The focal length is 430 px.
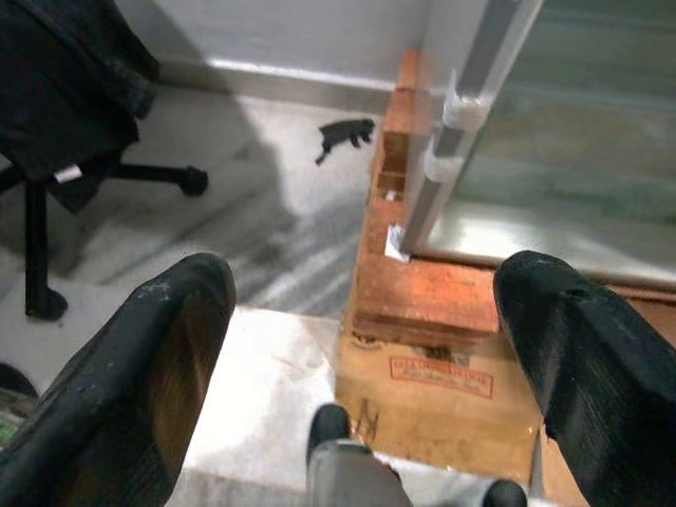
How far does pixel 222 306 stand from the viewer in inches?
3.61

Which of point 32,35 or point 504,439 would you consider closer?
point 32,35

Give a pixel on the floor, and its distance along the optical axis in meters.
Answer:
[275, 223], 0.854 meters

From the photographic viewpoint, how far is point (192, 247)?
0.84m

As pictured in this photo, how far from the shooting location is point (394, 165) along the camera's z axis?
785mm

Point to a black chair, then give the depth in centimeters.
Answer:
[74,136], 45.7 centimeters

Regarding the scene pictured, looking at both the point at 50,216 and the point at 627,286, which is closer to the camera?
the point at 627,286

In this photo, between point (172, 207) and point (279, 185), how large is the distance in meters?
0.22

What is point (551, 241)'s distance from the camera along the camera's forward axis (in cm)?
58.2

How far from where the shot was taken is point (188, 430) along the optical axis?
7.9 centimetres

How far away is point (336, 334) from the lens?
2.527ft

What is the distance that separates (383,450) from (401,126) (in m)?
0.53

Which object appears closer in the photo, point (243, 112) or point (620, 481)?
point (620, 481)

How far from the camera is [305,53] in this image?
0.84 metres

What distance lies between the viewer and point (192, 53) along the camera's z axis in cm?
88.4

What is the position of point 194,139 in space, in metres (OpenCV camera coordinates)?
(-0.310, -0.240, 0.912)

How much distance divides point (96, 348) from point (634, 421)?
7.7 centimetres

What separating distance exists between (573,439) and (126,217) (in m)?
0.92

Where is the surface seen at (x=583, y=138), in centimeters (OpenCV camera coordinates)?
(26.5, -12.5, 46.8)
